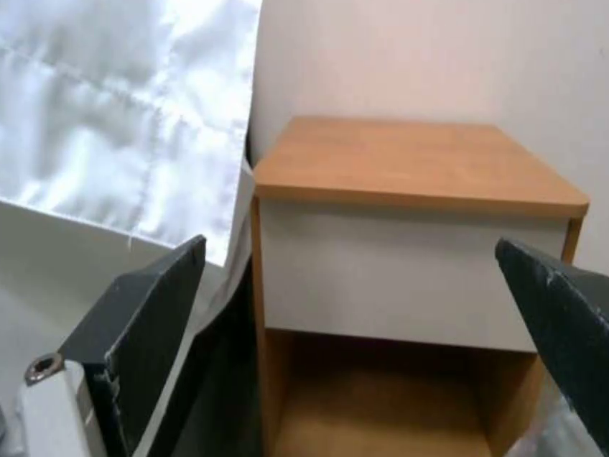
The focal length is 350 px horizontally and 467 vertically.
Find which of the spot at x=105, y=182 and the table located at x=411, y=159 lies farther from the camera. the table located at x=411, y=159
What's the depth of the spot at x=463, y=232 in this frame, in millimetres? 406 mm
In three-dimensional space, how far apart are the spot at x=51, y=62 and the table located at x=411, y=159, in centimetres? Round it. 42 cm
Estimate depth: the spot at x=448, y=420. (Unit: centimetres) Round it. 63 cm
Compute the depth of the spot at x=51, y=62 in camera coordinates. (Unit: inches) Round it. 6 in
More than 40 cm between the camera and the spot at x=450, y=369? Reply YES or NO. YES
